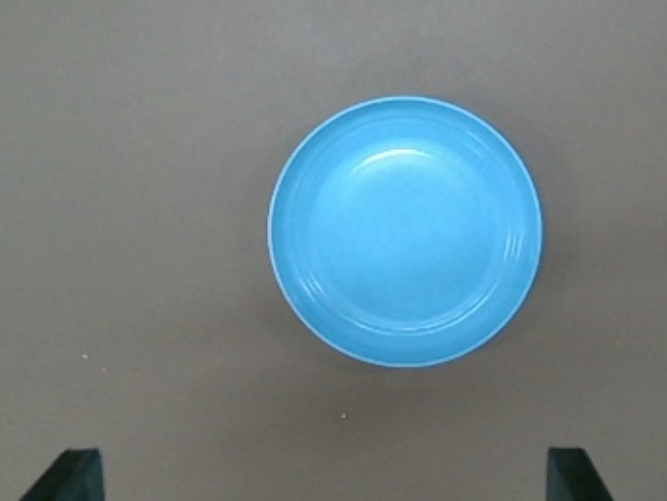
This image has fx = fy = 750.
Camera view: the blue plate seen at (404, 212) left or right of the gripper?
Right
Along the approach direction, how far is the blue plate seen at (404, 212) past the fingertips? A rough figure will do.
40 cm
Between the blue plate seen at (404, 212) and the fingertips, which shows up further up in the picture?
The blue plate seen at (404, 212)
